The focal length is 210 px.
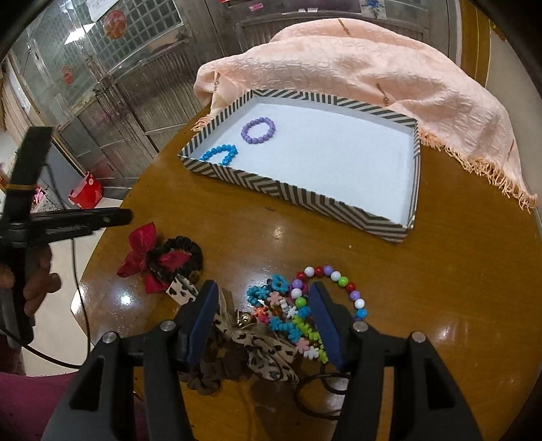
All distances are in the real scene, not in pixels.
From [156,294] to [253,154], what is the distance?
238mm

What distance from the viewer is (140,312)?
21.2cm

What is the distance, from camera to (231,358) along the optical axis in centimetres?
15.0

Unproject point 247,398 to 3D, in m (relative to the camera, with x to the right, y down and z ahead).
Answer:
(-0.014, 0.152, 0.145)

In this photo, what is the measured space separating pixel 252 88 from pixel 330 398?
0.536 m

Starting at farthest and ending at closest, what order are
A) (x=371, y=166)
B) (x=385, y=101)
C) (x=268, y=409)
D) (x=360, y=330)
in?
(x=385, y=101) → (x=371, y=166) → (x=268, y=409) → (x=360, y=330)

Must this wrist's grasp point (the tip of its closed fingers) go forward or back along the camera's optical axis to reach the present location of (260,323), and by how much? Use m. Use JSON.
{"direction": "forward", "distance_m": 0.042}

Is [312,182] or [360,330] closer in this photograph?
[360,330]

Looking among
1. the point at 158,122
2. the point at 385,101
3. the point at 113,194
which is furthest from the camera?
the point at 113,194

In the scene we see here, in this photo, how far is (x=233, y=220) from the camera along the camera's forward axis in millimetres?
249

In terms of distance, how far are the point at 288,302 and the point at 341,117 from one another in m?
0.316

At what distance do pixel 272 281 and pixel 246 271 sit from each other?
0.115 feet

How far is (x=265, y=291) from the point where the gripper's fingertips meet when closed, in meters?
0.056

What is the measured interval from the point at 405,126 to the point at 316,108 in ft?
0.552

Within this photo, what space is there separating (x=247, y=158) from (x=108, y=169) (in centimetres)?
210.9

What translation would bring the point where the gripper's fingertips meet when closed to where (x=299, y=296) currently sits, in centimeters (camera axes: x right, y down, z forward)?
(3.2, 2.1, 4.5)

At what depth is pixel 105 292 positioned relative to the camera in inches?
9.38

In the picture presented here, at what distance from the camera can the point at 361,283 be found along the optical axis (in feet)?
0.586

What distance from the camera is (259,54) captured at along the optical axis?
31.1 centimetres

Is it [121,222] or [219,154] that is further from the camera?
[219,154]

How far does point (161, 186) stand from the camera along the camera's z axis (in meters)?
0.325

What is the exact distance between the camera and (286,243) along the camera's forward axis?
0.716ft

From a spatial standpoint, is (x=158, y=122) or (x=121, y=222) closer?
(x=121, y=222)

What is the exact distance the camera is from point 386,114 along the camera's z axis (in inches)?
10.16

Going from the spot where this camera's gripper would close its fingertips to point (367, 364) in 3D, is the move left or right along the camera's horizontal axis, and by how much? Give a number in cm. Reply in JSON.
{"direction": "right", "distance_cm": 3.4}

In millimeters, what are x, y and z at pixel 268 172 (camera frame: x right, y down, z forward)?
(8, -80, 274)

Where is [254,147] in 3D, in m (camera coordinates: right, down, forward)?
(-0.011, -0.132, 0.308)
